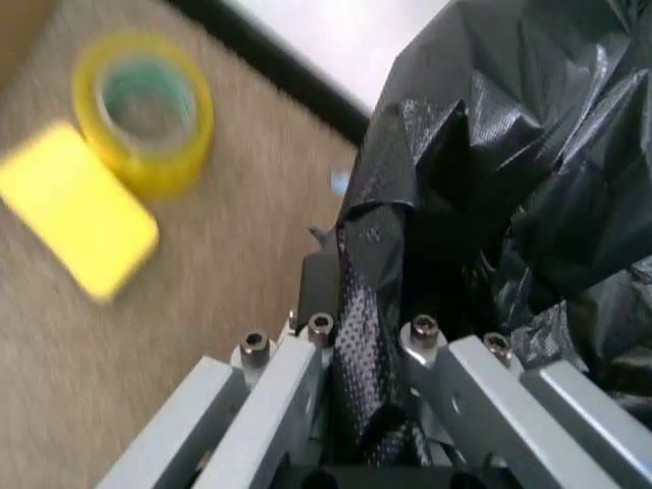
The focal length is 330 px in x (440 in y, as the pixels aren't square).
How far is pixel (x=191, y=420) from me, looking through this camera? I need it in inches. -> 2.7 inches from the camera.
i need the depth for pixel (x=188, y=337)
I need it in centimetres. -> 31.5 centimetres.
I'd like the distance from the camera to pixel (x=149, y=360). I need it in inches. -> 11.6 inches, roughly.
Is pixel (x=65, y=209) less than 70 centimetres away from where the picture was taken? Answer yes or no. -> Yes
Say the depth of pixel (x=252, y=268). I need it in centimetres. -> The camera is 36.4 centimetres from pixel (x=252, y=268).
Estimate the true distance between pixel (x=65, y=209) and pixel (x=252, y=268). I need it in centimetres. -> About 17.0 centimetres apart.
